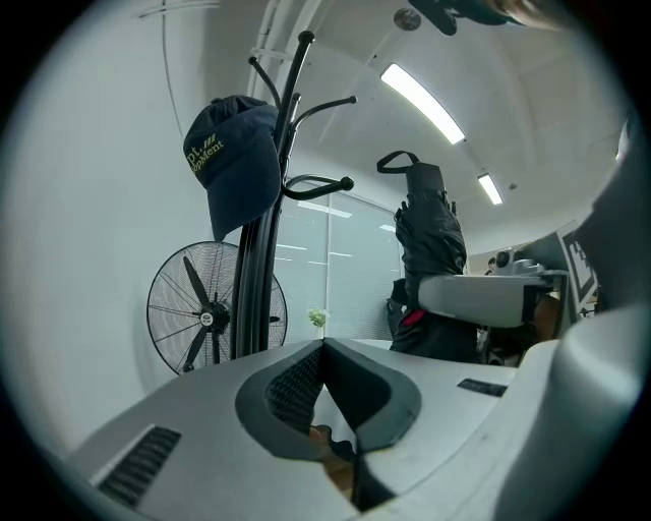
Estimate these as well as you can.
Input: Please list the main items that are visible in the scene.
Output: Coat stand, cap, fan, black bag, desk, ceiling lights
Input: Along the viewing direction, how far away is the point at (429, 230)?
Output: 0.099 m
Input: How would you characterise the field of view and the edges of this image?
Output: The image has a wide, fisheye-like distortion with dark, rounded corners.
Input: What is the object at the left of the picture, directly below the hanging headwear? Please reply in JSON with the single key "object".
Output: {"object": "fan"}
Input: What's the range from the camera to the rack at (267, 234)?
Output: 0.219 m
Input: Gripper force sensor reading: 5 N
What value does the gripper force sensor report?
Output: 5 N
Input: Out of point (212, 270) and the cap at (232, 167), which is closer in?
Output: the cap at (232, 167)
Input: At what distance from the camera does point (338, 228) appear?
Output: 1.709 m
